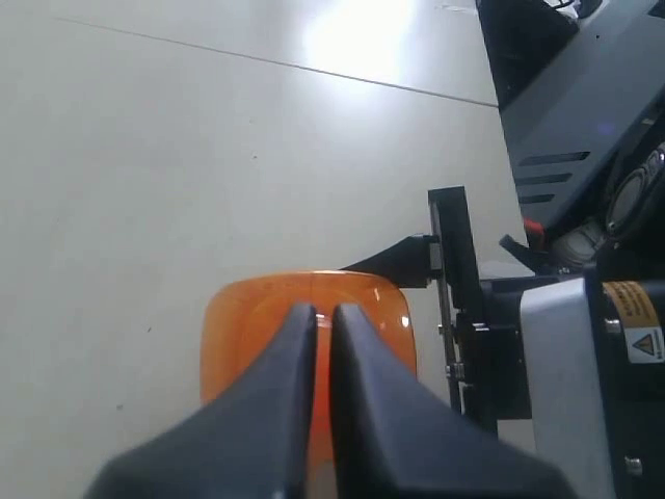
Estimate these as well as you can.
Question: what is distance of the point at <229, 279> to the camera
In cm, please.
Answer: 44.6 centimeters.

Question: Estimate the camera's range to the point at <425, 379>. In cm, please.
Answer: 41.2 centimeters.

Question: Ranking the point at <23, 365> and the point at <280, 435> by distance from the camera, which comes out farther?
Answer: The point at <23, 365>.

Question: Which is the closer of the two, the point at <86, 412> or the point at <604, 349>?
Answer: The point at <604, 349>.

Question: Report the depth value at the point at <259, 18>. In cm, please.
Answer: 73.8 centimeters.

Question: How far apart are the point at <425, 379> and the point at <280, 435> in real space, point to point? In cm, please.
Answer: 37.1 centimeters.

